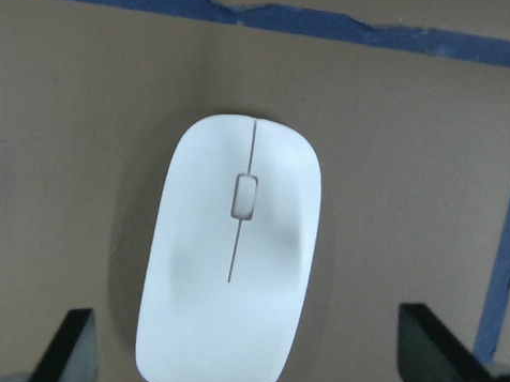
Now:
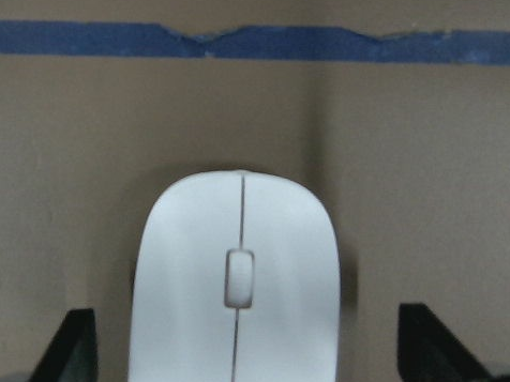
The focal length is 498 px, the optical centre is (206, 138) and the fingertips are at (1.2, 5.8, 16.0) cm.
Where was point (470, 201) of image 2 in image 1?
[426, 164]
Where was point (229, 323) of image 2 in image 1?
[233, 229]
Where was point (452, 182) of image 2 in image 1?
[415, 146]
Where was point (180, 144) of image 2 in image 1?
[207, 91]
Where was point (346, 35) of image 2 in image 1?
[347, 21]
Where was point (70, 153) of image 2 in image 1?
[118, 88]
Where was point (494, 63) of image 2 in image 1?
[458, 58]
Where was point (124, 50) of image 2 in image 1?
[173, 11]
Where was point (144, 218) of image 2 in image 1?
[173, 144]
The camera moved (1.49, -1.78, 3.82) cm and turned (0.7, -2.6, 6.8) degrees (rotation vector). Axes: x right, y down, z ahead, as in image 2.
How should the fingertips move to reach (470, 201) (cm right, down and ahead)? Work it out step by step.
In image 1: (426, 164)
Lens distortion: small
With the camera's turn undone = (426, 164) rotated by (-0.7, 2.6, -6.8) degrees = (456, 143)
Shift in y = 143 − 201 = -58 px
Pixels from centre = 143 − 138 = 5 px
Depth = (focal length × move down − pixels from centre × move ahead) / shift = (498 × (-1.78) − 5 × 3.82) / (-58) = (-886.44 − 19.1) / (-58) = -905.54 / (-58) = 15.6 cm
Right of the camera = (x − centre x) × depth / focal length = (470 − 206) × 15.6 / 498 = 8.3 cm
Down from the camera = (y − centre y) × depth / focal length = (201 − 138) × 15.6 / 498 = 2.0 cm
From the fingertips = (right, down, depth) − fingertips = (8.3, 2.0, 15.6) − (1.2, 5.8, 16.0) = (7.1, -3.8, -0.4) cm
If I closed now, would that point be between the fingertips? no
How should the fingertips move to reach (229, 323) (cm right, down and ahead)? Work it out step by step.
In image 1: (233, 229)
Lens distortion: small
With the camera's turn undone = (233, 229) rotated by (-0.7, 2.6, -6.8) degrees = (267, 230)
Shift in y = 230 − 323 = -93 px
Pixels from centre = 230 − 138 = 92 px
Depth = (focal length × move down − pixels from centre × move ahead) / shift = (498 × (-1.78) − 92 × 3.82) / (-93) = (-886.44 − 351.44) / (-93) = -1237.88 / (-93) = 13.3 cm
Right of the camera = (x − centre x) × depth / focal length = (229 − 206) × 13.3 / 498 = 0.6 cm
Down from the camera = (y − centre y) × depth / focal length = (323 − 138) × 13.3 / 498 = 4.9 cm
From the fingertips = (right, down, depth) − fingertips = (0.6, 4.9, 13.3) − (1.2, 5.8, 16.0) = (-0.6, -0.9, -2.7) cm
If I closed now, would that point be between the fingertips? maybe
